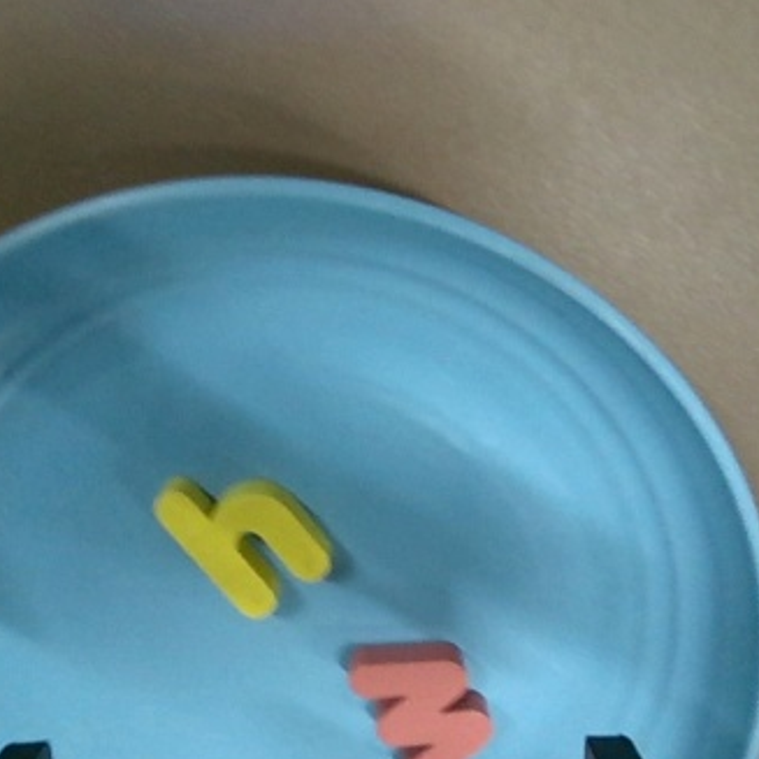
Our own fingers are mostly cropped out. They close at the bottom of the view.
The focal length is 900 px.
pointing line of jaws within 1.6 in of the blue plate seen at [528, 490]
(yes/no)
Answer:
no
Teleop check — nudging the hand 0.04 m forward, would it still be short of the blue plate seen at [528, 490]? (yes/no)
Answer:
no
